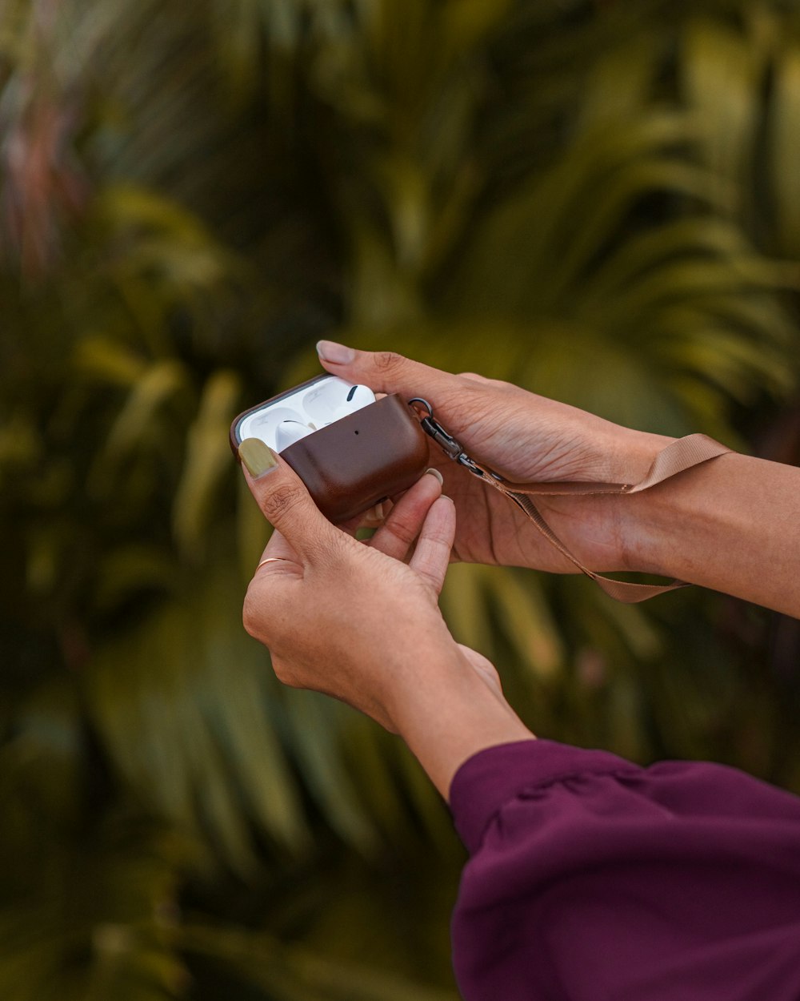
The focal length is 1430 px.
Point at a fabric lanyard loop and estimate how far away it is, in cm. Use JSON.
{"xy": [520, 492], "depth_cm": 51.5}
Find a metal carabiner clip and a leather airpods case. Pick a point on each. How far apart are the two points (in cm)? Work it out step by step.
Metal carabiner clip: pixel (444, 437), depth ≈ 51.2 cm
Leather airpods case: pixel (342, 445), depth ≈ 48.6 cm
Gap across the image ≈ 3.6 cm
Depth gap = 51.2 - 48.6 = 2.6 cm
Straight-line distance = √(gap across the image² + depth gap²) = √(3.6² + 2.6²) = 4.4 cm
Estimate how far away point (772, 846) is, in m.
0.371
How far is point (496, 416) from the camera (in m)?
0.521
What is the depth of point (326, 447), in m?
0.485
